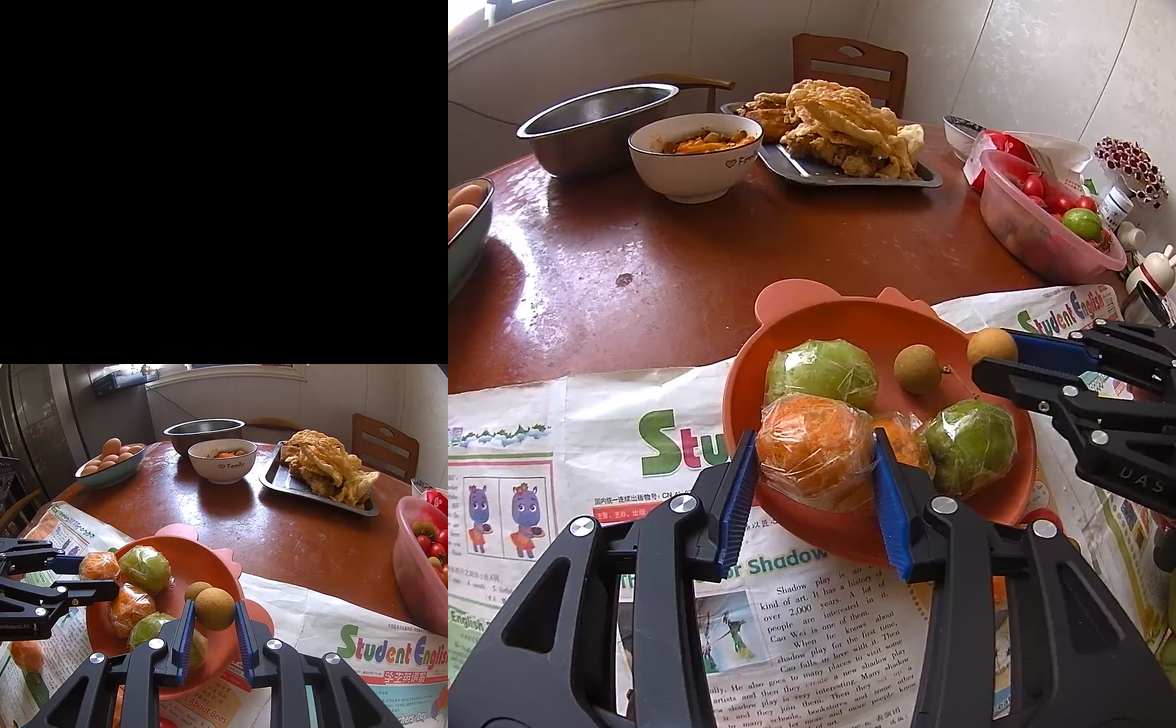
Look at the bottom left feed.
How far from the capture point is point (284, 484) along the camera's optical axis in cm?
31.6

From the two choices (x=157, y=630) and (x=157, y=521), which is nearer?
(x=157, y=630)

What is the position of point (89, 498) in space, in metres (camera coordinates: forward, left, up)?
(0.346, 0.288, 0.108)

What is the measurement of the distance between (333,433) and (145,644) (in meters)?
1.221

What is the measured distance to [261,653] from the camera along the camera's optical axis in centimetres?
7.4

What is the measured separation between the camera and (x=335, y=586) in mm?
176

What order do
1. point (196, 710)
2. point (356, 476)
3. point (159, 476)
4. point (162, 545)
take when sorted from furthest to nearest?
point (159, 476) > point (356, 476) > point (162, 545) > point (196, 710)

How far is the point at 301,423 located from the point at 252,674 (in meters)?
1.175

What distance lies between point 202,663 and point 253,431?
3.772ft

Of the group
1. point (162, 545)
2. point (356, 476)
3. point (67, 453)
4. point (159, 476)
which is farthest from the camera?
point (67, 453)

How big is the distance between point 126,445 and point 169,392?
0.426m

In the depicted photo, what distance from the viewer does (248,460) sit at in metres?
0.281

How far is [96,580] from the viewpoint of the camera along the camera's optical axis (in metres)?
0.124

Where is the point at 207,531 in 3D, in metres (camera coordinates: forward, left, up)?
(0.243, 0.021, 0.018)

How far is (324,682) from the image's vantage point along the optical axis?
0.054 metres

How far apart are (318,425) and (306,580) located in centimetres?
106.7

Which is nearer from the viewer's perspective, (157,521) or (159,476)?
(157,521)

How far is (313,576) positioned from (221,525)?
0.126 m

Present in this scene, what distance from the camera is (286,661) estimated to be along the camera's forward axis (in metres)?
0.063

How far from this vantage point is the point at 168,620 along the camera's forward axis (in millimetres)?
123

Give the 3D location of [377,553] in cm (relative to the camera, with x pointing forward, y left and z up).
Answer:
(20.2, -20.3, -0.6)

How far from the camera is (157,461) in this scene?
43.9cm

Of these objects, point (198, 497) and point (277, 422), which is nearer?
point (198, 497)
